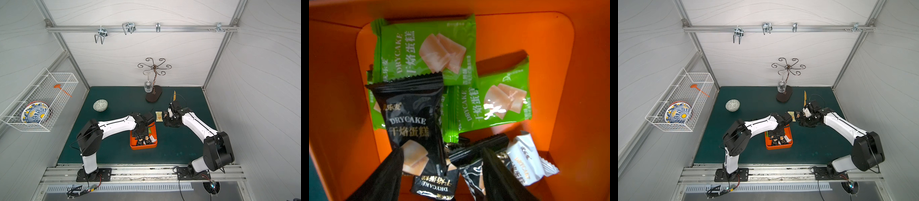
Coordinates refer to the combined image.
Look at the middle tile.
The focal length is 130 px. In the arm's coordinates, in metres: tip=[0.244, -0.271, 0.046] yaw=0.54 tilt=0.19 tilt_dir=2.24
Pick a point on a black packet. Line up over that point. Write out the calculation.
Black packet: pixel (414, 112)
Where the gripper would land: (442, 155)
Error right in the image ≈ -0.020 m
Error up in the image ≈ 0.033 m
Image right, in the arm's axes = (cos(yaw), sin(yaw)) = (cos(0.54), sin(0.54)) = (0.858, 0.514)
Image up, in the arm's axes = (-sin(yaw), cos(yaw)) = (-0.514, 0.858)
Move = error right * image right + error up * image up = -0.020 * (0.858, 0.514) + 0.033 * (-0.514, 0.858) = (-0.034, 0.018) m
Goal = tip + move = (0.244, -0.271) + (-0.034, 0.018) = (0.210, -0.253) m
Length of the move = sqrt((-0.034)^2 + 0.018^2) = 0.038 m
Lined up before the move (within 0.02 m)? 0.038 >= 0.02, so no
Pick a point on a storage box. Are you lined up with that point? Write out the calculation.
Storage box: pixel (323, 73)
Where the gripper would land: (442, 155)
Error right in the image ≈ -0.073 m
Error up in the image ≈ 0.060 m
Image right, in the arm's axes = (cos(yaw), sin(yaw)) = (cos(0.54), sin(0.54)) = (0.858, 0.514)
Image up, in the arm's axes = (-sin(yaw), cos(yaw)) = (-0.514, 0.858)
Move = error right * image right + error up * image up = -0.073 * (0.858, 0.514) + 0.060 * (-0.514, 0.858) = (-0.093, 0.014) m
Goal = tip + move = (0.244, -0.271) + (-0.093, 0.014) = (0.151, -0.257) m
Length of the move = sqrt((-0.093)^2 + 0.014^2) = 0.094 m
Lined up (within 0.02 m)? 0.094 >= 0.02, so no
